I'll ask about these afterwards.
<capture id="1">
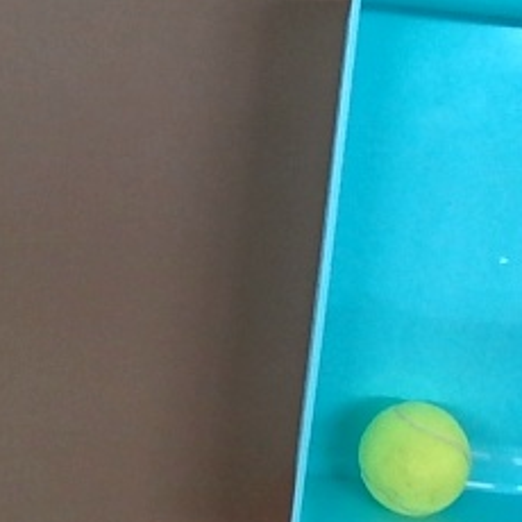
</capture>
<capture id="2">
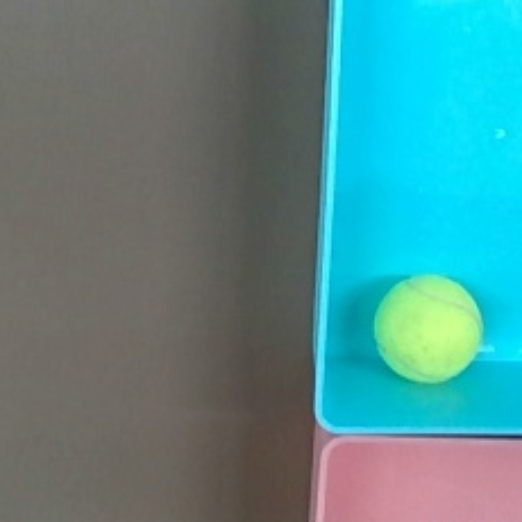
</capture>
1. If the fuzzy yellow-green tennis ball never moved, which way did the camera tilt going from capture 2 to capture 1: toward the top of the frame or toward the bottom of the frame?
toward the top of the frame
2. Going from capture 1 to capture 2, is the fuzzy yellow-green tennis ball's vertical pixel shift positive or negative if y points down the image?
negative
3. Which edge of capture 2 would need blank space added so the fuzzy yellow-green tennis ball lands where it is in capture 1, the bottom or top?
top
